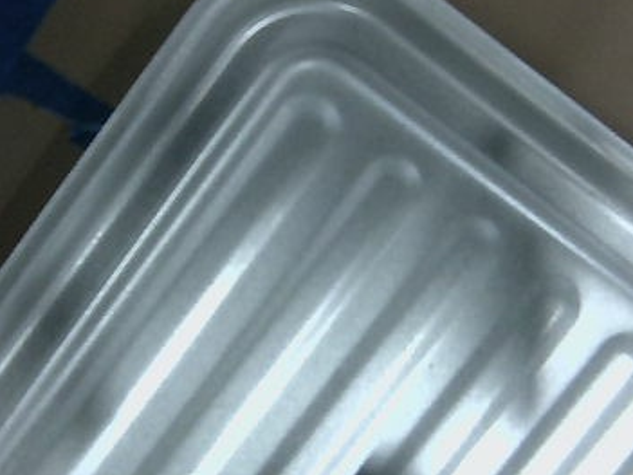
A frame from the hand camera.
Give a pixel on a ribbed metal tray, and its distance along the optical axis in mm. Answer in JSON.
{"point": [282, 235], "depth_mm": 166}
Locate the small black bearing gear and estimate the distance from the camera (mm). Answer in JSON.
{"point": null, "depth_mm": null}
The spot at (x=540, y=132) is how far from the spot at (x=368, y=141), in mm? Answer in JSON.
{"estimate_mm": 34}
